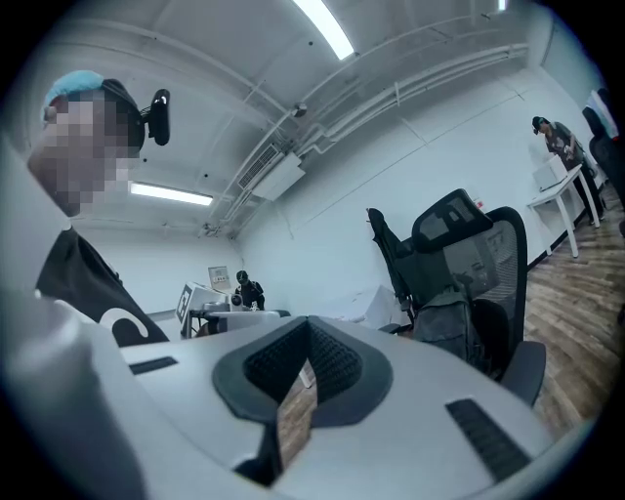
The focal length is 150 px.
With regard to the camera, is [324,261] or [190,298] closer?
[190,298]

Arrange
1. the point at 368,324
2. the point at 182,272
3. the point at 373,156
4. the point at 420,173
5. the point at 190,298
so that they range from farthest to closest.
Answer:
the point at 182,272 > the point at 373,156 > the point at 420,173 > the point at 368,324 > the point at 190,298

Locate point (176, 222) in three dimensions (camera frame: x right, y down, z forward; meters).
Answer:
(-2.934, -0.550, 2.482)

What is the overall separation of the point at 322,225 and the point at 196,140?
2.39 meters

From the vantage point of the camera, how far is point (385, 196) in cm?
187.2

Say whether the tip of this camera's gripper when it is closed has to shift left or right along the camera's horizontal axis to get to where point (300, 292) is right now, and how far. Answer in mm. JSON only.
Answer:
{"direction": "left", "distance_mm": 229}

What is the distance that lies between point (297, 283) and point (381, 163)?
7.857 ft

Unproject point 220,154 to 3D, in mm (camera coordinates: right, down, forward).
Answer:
(-1522, -1521, 1954)

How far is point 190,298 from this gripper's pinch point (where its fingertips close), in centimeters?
17.5

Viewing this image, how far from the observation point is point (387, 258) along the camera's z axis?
1.59 metres

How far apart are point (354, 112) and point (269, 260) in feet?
9.78

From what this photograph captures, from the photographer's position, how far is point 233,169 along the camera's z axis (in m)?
2.31

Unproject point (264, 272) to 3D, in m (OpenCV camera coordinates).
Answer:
(-1.087, 0.555, 3.155)

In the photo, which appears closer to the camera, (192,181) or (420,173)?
(420,173)

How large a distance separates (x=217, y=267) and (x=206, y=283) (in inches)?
19.26

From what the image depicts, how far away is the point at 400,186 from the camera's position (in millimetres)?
1755

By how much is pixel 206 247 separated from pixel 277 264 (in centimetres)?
191.0

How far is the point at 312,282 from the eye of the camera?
2448 mm

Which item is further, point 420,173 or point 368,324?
point 420,173

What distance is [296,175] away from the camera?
2.40 meters

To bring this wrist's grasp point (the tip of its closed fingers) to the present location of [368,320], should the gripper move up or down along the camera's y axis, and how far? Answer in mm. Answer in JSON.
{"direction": "down", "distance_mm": 495}

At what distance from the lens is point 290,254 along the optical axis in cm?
275.2

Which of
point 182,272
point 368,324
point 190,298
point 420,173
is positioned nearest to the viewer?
point 190,298

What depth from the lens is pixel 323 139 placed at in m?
1.96

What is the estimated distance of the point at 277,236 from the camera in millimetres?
2964

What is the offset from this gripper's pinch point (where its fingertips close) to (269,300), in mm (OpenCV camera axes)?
(-951, 1081, 2925)

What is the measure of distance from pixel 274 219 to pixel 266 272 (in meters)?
1.17
